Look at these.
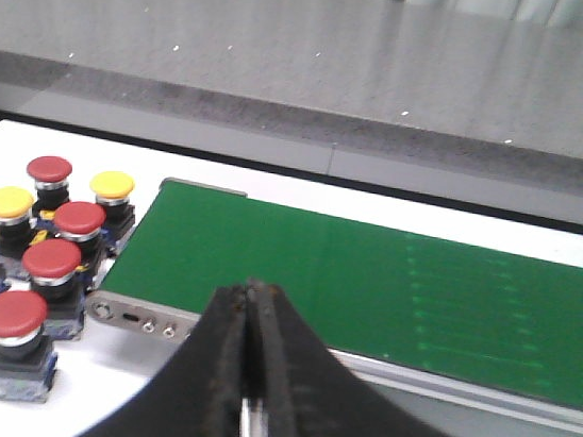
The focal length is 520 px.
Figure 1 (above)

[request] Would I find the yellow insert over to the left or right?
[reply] Left
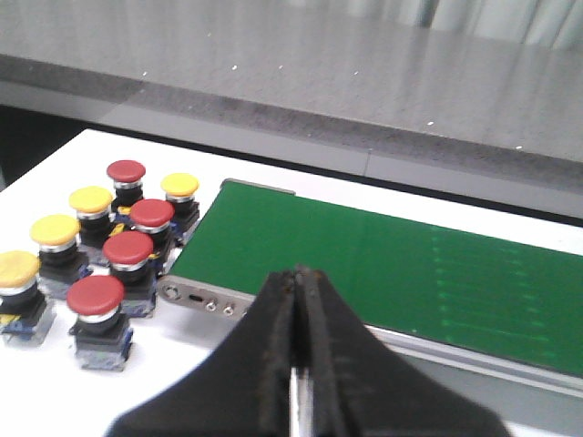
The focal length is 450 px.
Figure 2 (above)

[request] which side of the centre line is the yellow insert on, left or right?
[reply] Left
